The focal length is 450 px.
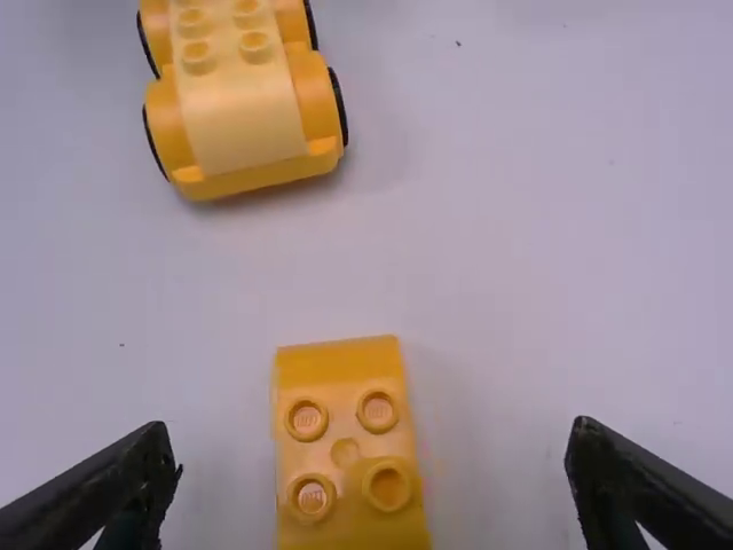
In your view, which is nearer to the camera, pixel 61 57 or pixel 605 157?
pixel 605 157

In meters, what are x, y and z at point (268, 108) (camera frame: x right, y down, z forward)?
(-0.028, -0.048, 0.125)

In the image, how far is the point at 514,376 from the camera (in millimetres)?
126

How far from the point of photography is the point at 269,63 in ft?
0.42

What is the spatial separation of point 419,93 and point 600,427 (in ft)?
0.45

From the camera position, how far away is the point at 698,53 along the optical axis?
18.7cm

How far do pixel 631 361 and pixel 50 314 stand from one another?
17.2cm

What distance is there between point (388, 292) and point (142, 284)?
76 mm

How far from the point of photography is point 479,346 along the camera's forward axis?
130 millimetres

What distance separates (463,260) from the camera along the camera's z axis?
142mm

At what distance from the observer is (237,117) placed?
124 millimetres

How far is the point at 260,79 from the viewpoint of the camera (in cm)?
12.6

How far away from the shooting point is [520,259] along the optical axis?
0.467 feet

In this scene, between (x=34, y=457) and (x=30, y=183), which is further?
(x=30, y=183)

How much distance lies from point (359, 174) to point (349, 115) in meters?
0.03

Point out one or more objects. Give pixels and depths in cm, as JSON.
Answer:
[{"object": "small yellow block", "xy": [347, 442], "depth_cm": 9.4}]

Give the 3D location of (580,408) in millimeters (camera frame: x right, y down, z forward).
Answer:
(58, 35, 122)

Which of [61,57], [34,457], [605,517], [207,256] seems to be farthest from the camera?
[61,57]
